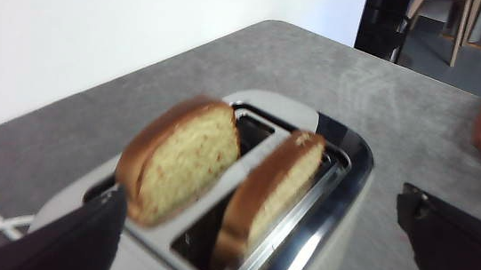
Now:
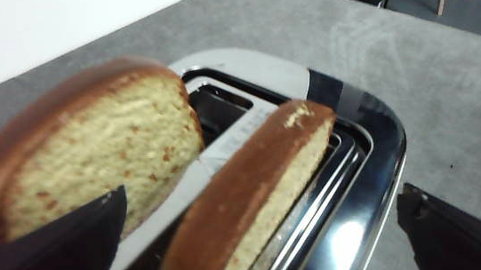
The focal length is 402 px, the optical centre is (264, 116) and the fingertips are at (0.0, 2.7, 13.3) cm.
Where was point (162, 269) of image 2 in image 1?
[226, 212]
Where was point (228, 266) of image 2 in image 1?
[260, 210]
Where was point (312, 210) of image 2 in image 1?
[306, 198]
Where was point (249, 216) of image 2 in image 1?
[273, 185]
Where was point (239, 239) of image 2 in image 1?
[268, 196]
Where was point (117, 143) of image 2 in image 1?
[196, 145]
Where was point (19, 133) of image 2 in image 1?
[154, 132]
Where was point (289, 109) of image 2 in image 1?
[298, 135]
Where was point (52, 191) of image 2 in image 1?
[163, 168]
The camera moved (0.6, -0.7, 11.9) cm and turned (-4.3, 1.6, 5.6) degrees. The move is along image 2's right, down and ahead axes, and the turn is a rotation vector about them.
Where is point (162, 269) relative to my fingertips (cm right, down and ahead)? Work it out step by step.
In image 1: (226, 212)
Lens distortion: small
Without the rotation = (226, 212) rotated by (4.3, -1.6, -5.6) degrees = (223, 185)
Shift in y = 185 − 269 = -84 px
Pixels from centre = 185 − 116 = 69 px
Depth = (focal length × move down − pixels from centre × move ahead) / shift = (402 × (-0.7) − 69 × 11.9) / (-84) = (-281.4 − 821.1) / (-84) = -1102.5 / (-84) = 13.1 cm
Right of the camera = (x − centre x) × depth / focal length = (162 − 264) × 13.1 / 402 = -3.3 cm
Down from the camera = (y − centre y) × depth / focal length = (269 − 116) × 13.1 / 402 = 5.0 cm
From the fingertips = (right, down, depth) − fingertips = (-3.3, 5.0, 13.1) − (0.0, 2.7, 13.3) = (-3.3, 2.3, -0.2) cm
Would closing now pinch that exact spot? no
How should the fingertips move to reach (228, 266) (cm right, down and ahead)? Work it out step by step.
In image 1: (260, 210)
Lens distortion: small
Without the rotation = (260, 210) rotated by (4.3, -1.6, -5.6) degrees = (257, 179)
Shift in y = 179 − 266 = -87 px
Pixels from centre = 179 − 116 = 63 px
Depth = (focal length × move down − pixels from centre × move ahead) / shift = (402 × (-0.7) − 63 × 11.9) / (-87) = (-281.4 − 749.7) / (-87) = -1031.1 / (-87) = 11.9 cm
Right of the camera = (x − centre x) × depth / focal length = (228 − 264) × 11.9 / 402 = -1.1 cm
Down from the camera = (y − centre y) × depth / focal length = (266 − 116) × 11.9 / 402 = 4.4 cm
From the fingertips = (right, down, depth) − fingertips = (-1.1, 4.4, 11.9) − (0.0, 2.7, 13.3) = (-1.1, 1.7, -1.4) cm
Would closing now pinch that exact spot? maybe
